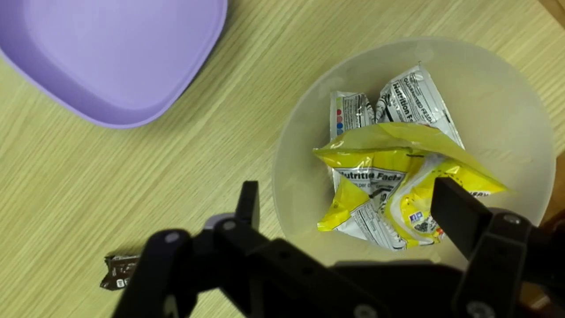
* **camera range to the spot at (475, 50):** 212 millimeters.
* **camera range to the spot at (298, 167):** 273 millimeters.
* **camera range to the spot at (509, 47):** 291 millimeters.
* **camera range to the spot at (26, 146):** 320 millimeters.
* **camera range to the spot at (76, 249):** 343 millimeters.
* **camera range to the spot at (137, 268):** 91 millimeters.
* **depth of the spot at (427, 48):** 224 millimeters.
* **estimated 3D distance, the spot at (137, 268) to the spot at (509, 47):** 341 millimeters.
